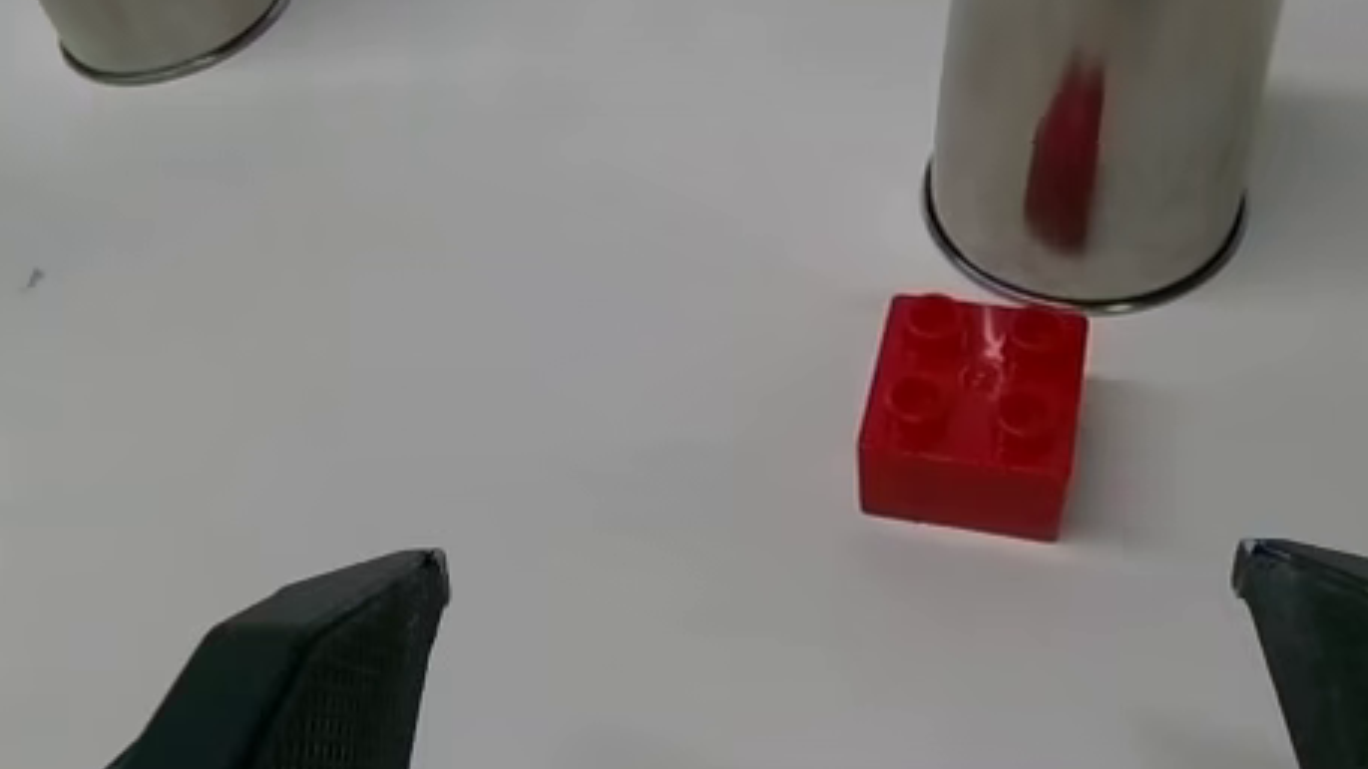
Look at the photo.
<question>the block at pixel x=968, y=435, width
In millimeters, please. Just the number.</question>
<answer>32</answer>
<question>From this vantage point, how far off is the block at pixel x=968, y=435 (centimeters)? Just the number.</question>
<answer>18.0</answer>
